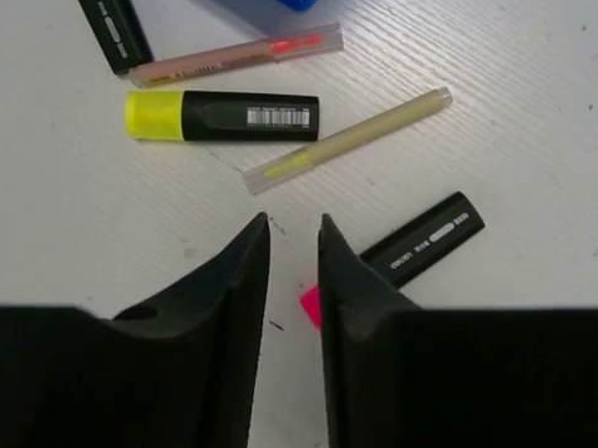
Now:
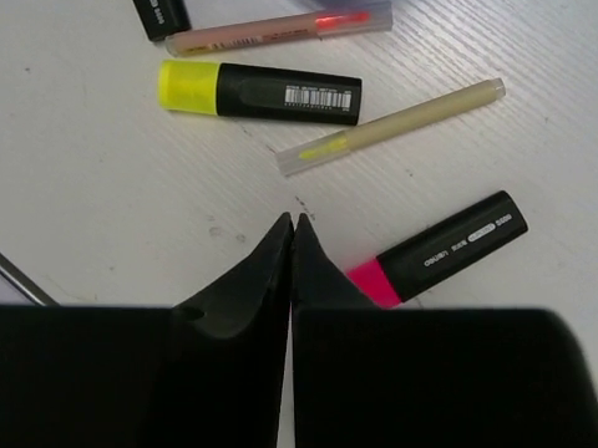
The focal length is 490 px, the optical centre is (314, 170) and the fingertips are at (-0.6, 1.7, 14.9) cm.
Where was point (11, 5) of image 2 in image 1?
out of view
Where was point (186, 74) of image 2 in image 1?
[151, 103]
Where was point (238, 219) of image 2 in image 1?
[211, 239]
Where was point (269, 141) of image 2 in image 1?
[235, 161]
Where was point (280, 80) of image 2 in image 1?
[242, 103]
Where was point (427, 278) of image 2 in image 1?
[395, 279]
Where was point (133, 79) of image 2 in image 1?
[101, 111]
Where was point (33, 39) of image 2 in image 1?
out of view
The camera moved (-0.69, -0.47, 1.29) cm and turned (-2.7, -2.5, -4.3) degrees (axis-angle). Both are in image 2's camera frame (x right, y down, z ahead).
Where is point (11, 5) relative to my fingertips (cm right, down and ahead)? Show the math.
Match in image 1: out of view, so can't triangulate
Depth ≈ 27.5 cm
Right of the camera ≈ -17.2 cm
Down from the camera ≈ -9.4 cm
Offset = (right, down, depth) − fingertips = (-17.2, -9.4, 27.5) − (-0.6, 1.7, 14.9) = (-16.6, -11.1, 12.6) cm
Between the fingers? no
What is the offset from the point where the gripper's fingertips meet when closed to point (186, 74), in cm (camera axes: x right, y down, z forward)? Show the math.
Match in image 1: (151, 103)
Lens distortion: small
Corrected for the turn = (151, 103) rotated by (2.7, 2.5, 4.3) degrees = (179, 69)
Shift in x = 179 − 186 = -7 px, too small to triangulate
Depth ≈ 24.9 cm
Right of the camera = (x − centre x) × depth / focal length = (186 − 314) × 24.9 / 490 = -6.5 cm
Down from the camera = (y − centre y) × depth / focal length = (74 − 170) × 24.9 / 490 = -4.9 cm
Offset = (right, down, depth) − fingertips = (-6.5, -4.9, 24.9) − (-0.6, 1.7, 14.9) = (-5.9, -6.6, 10.0) cm
Between the fingers? no
